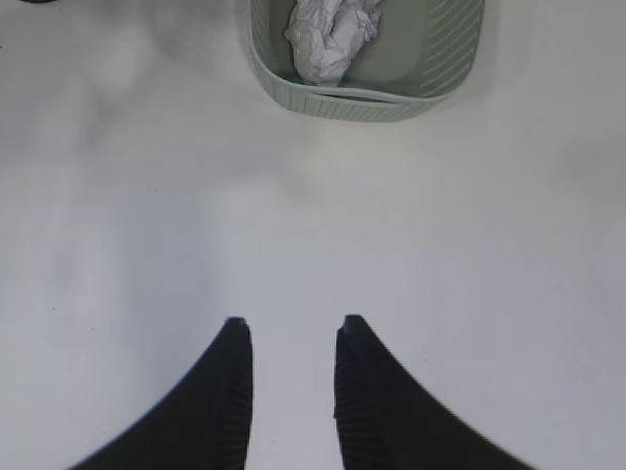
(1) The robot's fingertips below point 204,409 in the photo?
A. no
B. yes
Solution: A.
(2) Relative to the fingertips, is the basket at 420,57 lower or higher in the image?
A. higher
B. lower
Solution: A.
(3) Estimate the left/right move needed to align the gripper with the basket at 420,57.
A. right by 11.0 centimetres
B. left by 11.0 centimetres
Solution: A.
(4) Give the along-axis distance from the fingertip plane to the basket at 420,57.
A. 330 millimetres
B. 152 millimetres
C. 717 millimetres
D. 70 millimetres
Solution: A.
